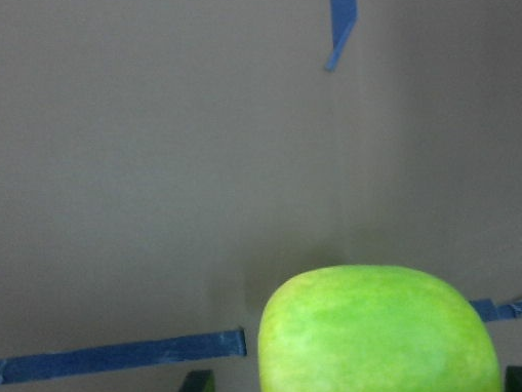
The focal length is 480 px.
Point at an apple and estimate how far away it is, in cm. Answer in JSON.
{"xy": [378, 361], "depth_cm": 13.3}
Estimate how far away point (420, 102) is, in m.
0.180
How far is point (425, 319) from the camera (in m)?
0.141
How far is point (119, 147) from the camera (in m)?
0.171
